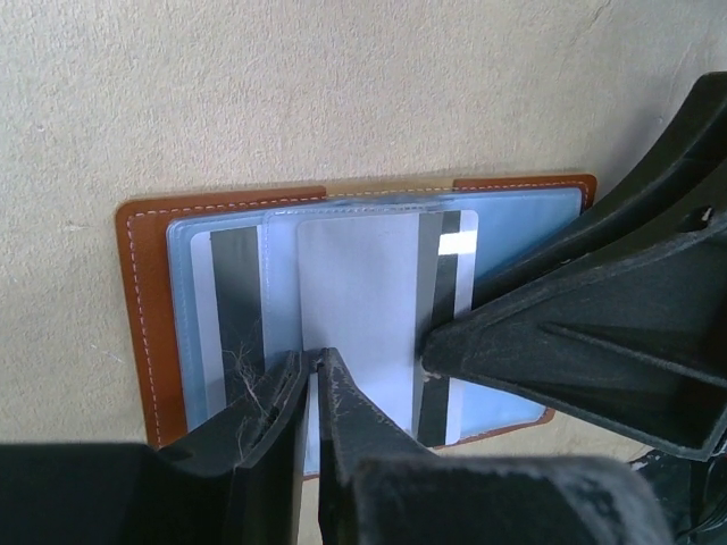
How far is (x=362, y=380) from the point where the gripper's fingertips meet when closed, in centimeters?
2.1

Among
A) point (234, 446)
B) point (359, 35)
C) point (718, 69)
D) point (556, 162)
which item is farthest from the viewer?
point (718, 69)

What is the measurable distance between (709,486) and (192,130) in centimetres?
33.2

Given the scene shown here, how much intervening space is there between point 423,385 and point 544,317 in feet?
0.159

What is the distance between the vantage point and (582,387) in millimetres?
149

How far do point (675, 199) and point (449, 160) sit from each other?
2.63 inches

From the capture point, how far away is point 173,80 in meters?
0.119

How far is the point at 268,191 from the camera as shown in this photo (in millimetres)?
138

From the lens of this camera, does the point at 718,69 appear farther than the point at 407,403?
Yes

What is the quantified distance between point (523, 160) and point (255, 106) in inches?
3.77

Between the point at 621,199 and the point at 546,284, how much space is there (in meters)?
0.041

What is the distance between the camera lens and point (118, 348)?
0.133 meters

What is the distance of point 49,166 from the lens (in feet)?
0.371

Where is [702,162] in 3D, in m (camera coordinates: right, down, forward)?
(0.097, -0.031, 0.145)

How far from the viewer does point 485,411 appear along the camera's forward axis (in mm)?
188

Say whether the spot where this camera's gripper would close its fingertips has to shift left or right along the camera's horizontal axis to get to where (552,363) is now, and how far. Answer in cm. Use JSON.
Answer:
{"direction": "right", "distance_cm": 7.2}

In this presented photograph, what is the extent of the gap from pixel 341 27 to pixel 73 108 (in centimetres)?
7.2

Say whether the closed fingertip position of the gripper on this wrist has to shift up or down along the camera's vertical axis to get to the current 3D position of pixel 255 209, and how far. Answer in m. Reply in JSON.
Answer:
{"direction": "up", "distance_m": 0.044}

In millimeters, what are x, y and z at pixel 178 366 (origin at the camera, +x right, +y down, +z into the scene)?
(-54, 27, 138)

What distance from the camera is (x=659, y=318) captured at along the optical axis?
140 millimetres

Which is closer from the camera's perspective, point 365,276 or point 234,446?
point 234,446

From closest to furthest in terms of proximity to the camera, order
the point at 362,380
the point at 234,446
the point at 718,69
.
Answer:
the point at 234,446 < the point at 362,380 < the point at 718,69

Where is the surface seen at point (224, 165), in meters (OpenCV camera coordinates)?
(-0.038, -0.029, 0.131)

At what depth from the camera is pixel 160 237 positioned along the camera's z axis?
0.127 m

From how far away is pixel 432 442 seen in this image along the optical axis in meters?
0.180

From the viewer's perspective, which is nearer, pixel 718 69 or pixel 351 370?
pixel 351 370

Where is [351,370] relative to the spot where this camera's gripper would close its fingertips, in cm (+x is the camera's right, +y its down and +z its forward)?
(1.2, 0.5, 0.9)
